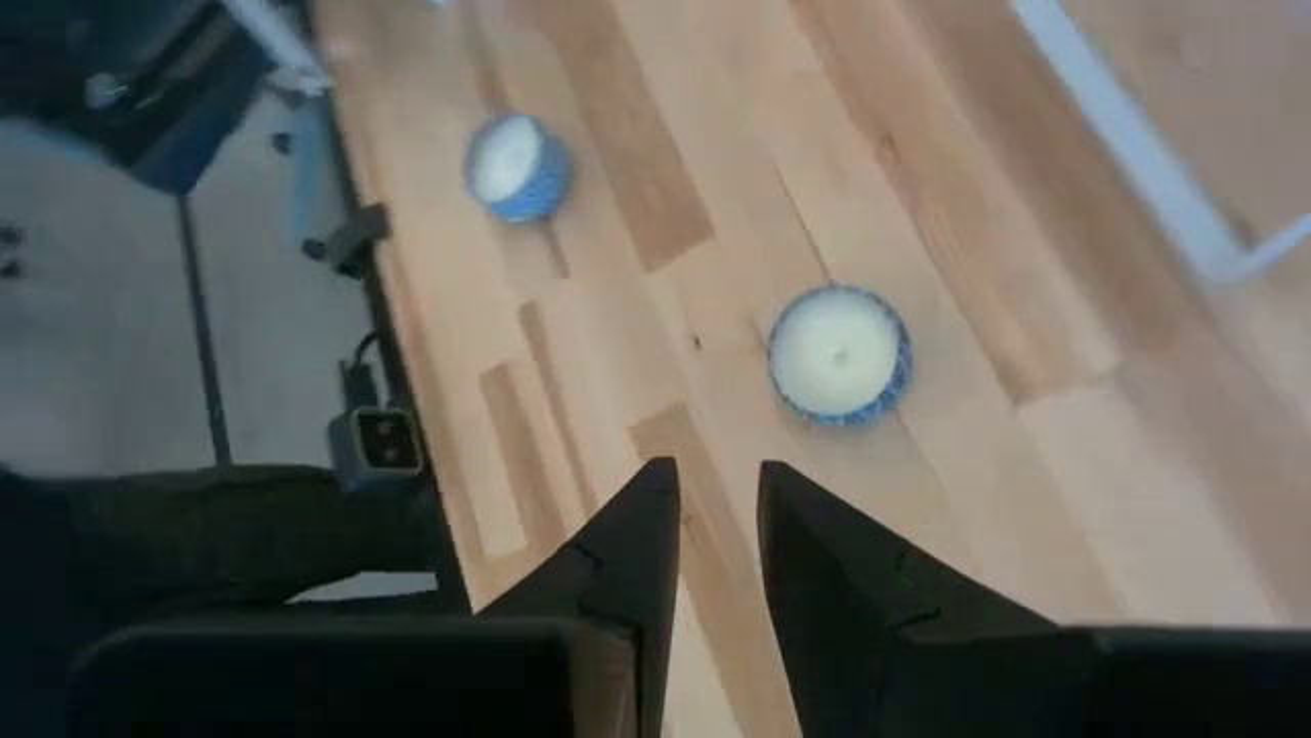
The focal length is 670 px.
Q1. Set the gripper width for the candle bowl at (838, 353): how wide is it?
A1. My estimate is 6 centimeters.

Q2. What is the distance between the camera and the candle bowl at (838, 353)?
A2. Depth: 29 centimeters.

